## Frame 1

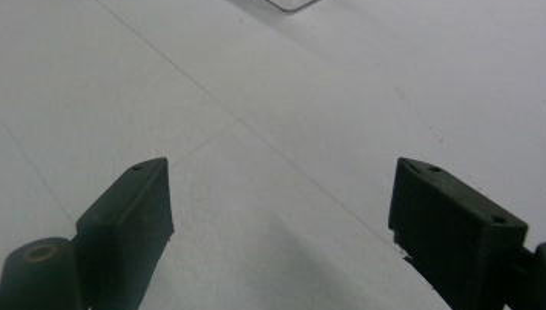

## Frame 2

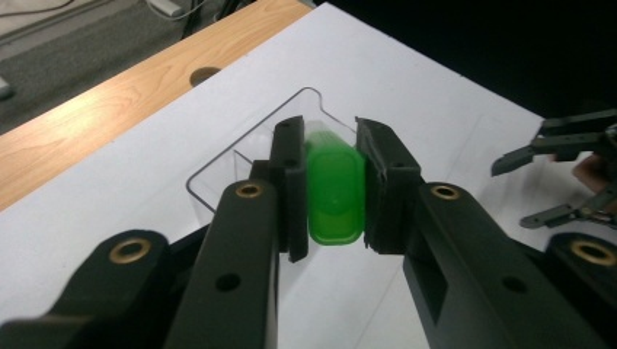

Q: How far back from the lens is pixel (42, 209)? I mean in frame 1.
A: 0.14 m
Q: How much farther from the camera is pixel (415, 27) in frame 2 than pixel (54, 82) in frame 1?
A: 0.39 m
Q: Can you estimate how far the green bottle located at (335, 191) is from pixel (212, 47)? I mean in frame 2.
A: 0.42 m
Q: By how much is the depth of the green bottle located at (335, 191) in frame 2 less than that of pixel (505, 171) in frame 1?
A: 0.08 m
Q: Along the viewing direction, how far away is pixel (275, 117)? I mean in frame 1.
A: 0.18 m
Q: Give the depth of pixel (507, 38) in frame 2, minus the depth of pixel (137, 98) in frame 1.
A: 0.32 m
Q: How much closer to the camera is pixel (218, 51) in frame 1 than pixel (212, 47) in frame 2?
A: 0.24 m
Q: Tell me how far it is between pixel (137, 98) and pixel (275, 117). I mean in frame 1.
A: 0.08 m
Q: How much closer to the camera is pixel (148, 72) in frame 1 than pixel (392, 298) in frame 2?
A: 0.08 m
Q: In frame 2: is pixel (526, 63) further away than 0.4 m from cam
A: Yep
